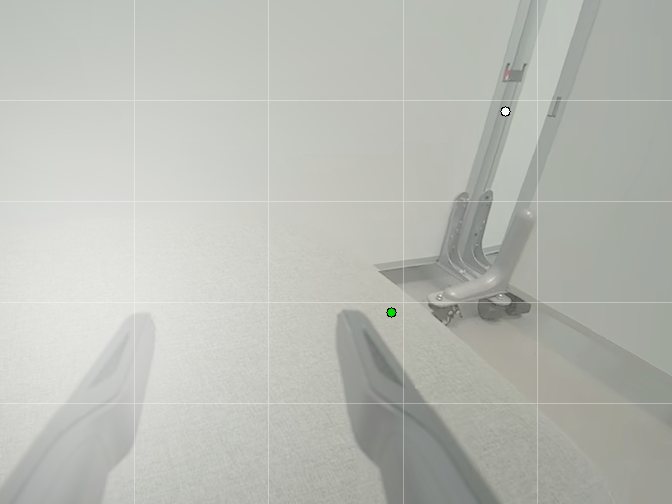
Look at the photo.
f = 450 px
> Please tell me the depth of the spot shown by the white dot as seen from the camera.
99.0 centimeters
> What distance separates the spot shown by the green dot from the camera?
36.3 centimeters
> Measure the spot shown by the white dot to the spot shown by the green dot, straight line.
76.6 centimeters
